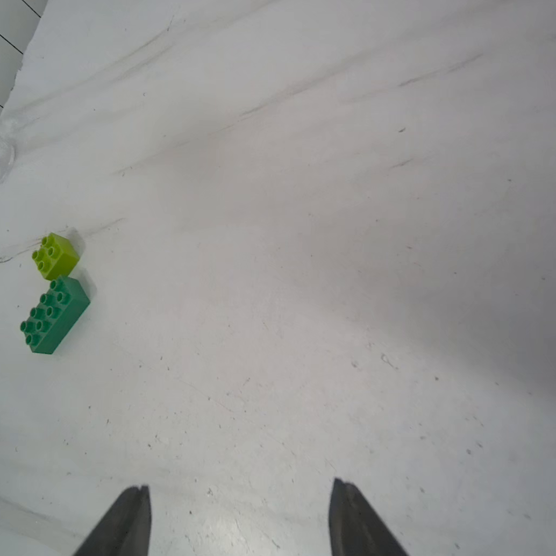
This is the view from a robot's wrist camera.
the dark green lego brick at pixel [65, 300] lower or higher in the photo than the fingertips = higher
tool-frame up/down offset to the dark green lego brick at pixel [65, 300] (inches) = 2.1 down
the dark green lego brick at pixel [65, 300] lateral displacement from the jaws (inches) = 6.0 left
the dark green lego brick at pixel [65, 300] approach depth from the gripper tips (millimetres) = 220
